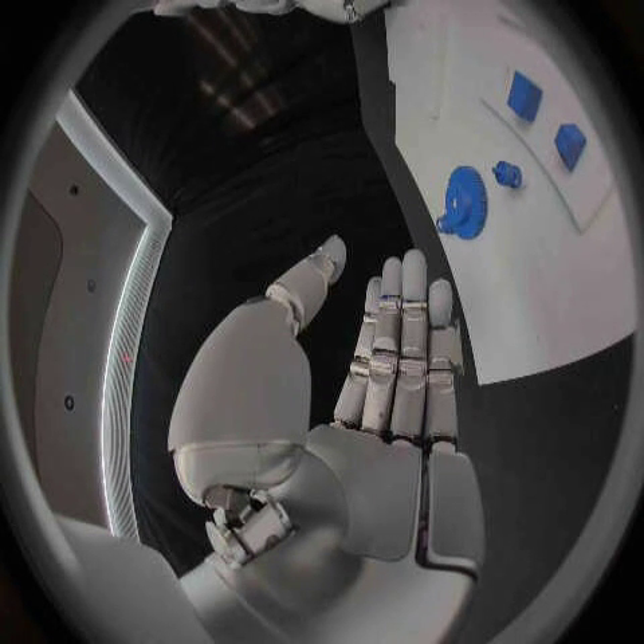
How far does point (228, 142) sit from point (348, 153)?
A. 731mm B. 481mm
A

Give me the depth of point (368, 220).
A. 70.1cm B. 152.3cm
A

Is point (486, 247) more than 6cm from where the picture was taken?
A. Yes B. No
A

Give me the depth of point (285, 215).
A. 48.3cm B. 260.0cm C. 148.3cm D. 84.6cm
D

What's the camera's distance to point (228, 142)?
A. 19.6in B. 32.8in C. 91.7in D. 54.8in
B

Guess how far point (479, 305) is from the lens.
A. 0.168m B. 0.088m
A

